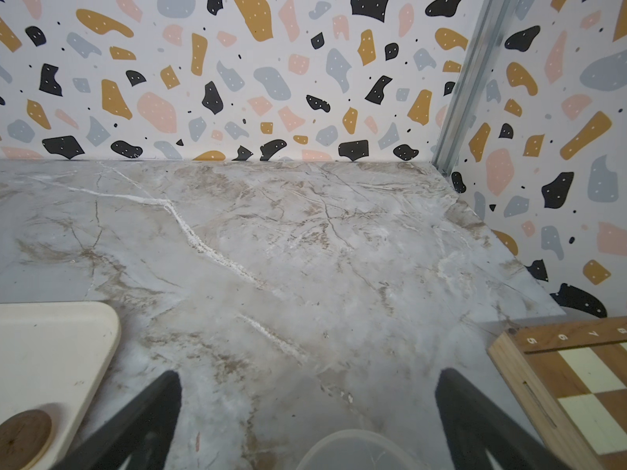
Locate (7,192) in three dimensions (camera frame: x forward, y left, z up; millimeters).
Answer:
(333, 394, 51)

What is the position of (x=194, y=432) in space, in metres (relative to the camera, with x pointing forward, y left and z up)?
(0.161, 0.073, -0.113)

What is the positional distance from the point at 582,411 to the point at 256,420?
0.634 ft

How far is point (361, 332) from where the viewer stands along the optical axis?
0.22 metres

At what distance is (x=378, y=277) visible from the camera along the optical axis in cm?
26.3

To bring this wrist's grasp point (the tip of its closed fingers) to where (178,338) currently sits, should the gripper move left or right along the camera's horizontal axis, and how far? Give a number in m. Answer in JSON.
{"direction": "left", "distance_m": 0.105}

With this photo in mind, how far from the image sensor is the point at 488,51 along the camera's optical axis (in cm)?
38.2

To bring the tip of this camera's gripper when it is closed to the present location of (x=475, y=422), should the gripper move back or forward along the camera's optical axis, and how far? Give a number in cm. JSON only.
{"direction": "back", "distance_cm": 2.0}

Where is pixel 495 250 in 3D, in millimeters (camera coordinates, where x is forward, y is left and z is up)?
(301, -206, -16)

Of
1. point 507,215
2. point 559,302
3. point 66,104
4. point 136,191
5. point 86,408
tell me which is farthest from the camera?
point 66,104

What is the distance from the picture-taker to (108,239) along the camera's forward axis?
280 mm

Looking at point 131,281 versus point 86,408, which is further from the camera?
point 131,281

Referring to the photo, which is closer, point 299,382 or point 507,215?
point 299,382

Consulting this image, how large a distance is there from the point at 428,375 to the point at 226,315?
16.4cm

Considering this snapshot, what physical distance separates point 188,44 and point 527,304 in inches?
19.90

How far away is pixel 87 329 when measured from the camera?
7.95 inches

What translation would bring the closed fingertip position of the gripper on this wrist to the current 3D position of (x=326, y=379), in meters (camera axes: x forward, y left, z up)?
(0.094, -0.010, -0.046)

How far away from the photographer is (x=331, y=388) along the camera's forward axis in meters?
0.18

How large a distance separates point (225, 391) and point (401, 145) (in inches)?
17.85

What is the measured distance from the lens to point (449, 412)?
0.293ft

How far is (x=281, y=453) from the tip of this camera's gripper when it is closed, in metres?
0.10

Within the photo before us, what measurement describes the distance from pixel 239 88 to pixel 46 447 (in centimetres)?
41.9

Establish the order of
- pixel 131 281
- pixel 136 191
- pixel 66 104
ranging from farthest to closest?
pixel 66 104, pixel 136 191, pixel 131 281

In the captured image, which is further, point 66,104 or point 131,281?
point 66,104

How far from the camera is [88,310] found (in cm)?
20.9

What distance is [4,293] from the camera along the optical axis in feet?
0.74

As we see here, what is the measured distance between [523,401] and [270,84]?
0.45 m
